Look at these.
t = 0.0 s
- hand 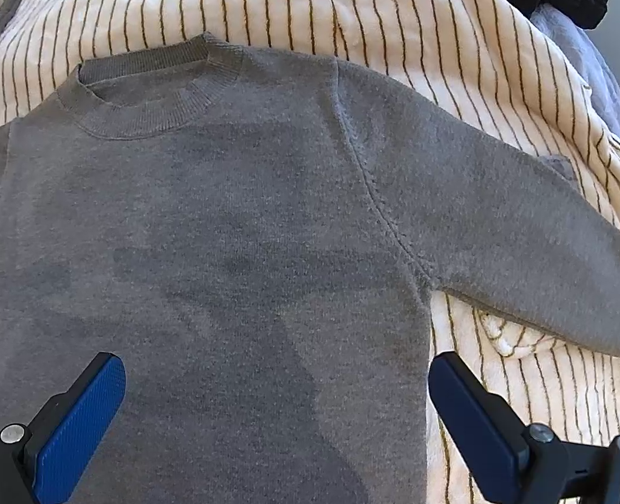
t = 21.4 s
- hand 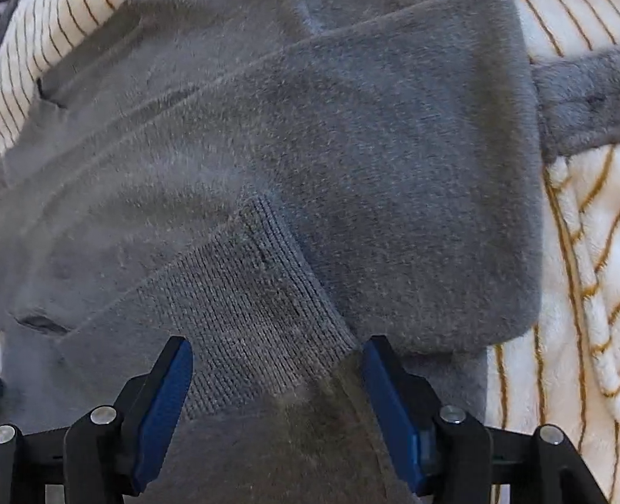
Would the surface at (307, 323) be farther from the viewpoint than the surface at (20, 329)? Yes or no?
No
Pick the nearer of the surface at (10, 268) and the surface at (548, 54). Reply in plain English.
I'd say the surface at (548, 54).
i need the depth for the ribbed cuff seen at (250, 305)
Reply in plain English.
About 141 mm.
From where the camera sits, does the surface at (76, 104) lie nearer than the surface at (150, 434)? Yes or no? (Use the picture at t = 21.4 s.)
No
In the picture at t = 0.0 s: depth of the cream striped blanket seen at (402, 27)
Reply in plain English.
It's roughly 261 mm from the lens.
